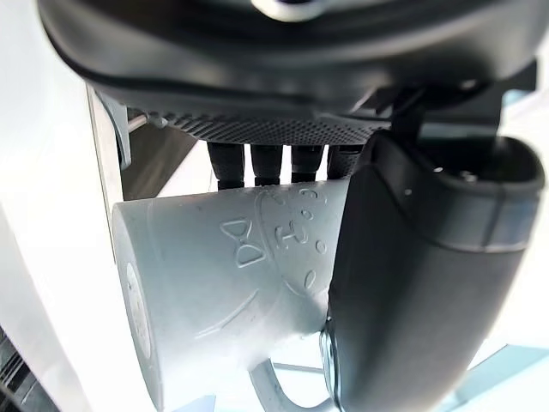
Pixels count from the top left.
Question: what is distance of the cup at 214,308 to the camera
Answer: 79 millimeters

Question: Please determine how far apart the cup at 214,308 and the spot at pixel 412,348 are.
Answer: 55 millimeters

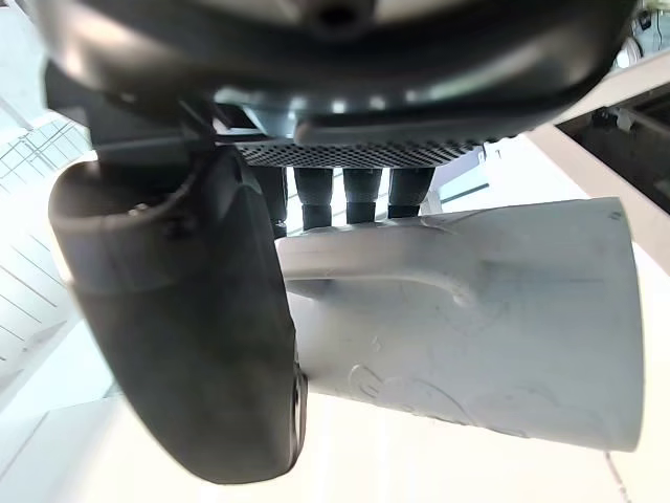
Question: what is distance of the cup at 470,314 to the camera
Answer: 84 millimeters

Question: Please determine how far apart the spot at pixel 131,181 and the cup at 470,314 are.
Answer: 79 millimeters

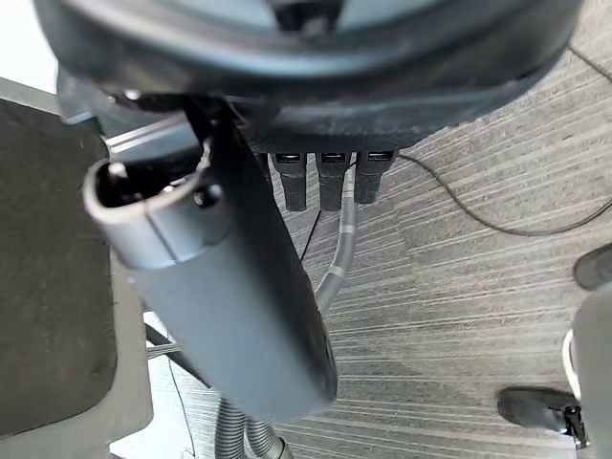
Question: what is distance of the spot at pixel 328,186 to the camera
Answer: 154 millimeters

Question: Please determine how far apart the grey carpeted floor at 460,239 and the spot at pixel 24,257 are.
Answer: 644 millimeters

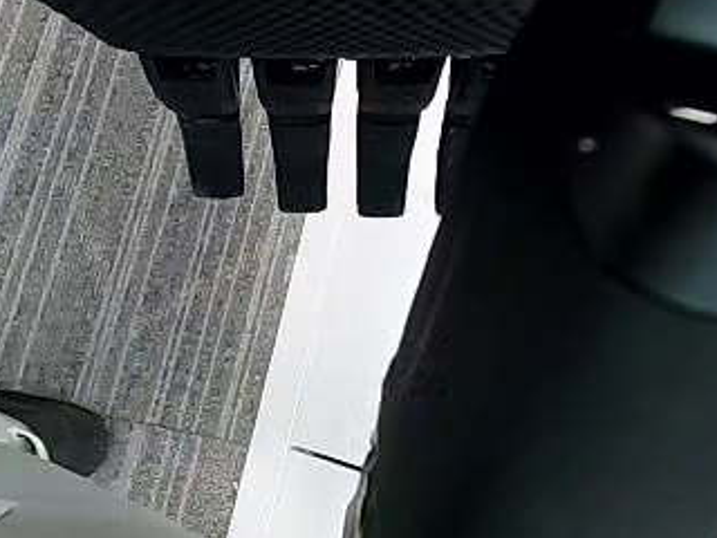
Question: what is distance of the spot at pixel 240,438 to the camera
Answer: 649 millimeters

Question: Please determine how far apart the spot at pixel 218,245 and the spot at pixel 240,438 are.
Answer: 189 millimeters

